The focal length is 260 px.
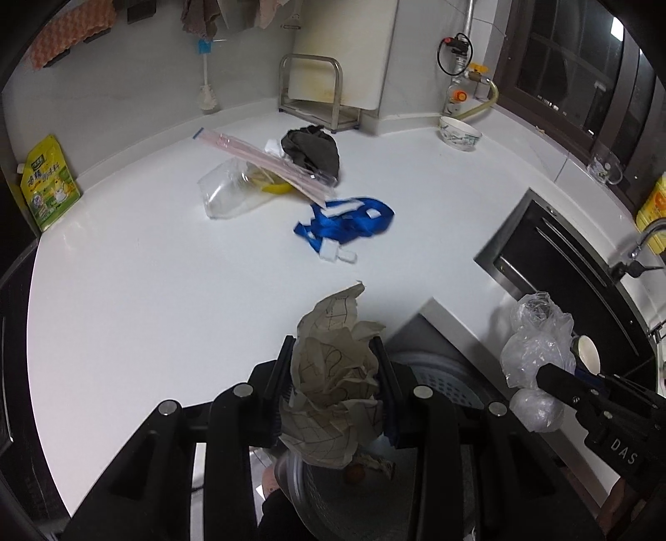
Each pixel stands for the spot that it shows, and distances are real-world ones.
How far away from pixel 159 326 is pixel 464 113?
81.4 centimetres

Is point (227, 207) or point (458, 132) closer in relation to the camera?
point (227, 207)

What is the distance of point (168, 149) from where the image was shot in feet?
1.375

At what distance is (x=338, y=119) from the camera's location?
0.457 metres

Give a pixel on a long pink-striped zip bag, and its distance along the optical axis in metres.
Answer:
[266,160], 0.269 metres

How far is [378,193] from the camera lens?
0.355 metres

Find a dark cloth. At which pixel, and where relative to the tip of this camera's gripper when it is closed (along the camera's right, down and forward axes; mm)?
(312, 150), offset (-29, -212, 190)

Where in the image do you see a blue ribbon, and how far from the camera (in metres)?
[346,220], 0.283 metres

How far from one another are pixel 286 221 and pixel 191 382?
0.682 ft

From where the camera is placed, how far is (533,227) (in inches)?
14.85

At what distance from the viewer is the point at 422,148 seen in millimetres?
494

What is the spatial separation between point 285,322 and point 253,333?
30 mm

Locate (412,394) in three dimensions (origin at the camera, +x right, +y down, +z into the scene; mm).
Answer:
(27, 39, 77)

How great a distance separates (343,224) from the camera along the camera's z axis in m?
0.280

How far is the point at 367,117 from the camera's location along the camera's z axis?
485mm

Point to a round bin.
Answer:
(436, 374)

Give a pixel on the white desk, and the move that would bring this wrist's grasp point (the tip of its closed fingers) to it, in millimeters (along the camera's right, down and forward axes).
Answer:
[145,291], offset (-201, -21, 90)

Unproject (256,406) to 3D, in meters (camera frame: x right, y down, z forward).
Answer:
(-0.026, 0.042, 0.074)

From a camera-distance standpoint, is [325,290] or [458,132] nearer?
[325,290]

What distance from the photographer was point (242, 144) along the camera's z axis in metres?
0.255

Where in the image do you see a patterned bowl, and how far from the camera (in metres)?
(460, 132), 0.480 metres

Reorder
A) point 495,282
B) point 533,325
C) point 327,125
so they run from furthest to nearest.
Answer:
point 327,125
point 495,282
point 533,325

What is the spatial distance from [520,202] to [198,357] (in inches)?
24.13
